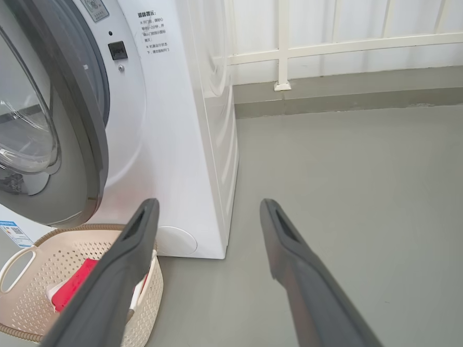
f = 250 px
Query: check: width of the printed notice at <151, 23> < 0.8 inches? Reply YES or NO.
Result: NO.
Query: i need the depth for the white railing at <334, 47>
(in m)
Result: 1.125
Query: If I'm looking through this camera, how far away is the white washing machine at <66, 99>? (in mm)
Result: 262
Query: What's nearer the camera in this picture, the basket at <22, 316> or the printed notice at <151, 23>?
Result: printed notice
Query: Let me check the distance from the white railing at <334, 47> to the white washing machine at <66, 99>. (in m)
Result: 1.260
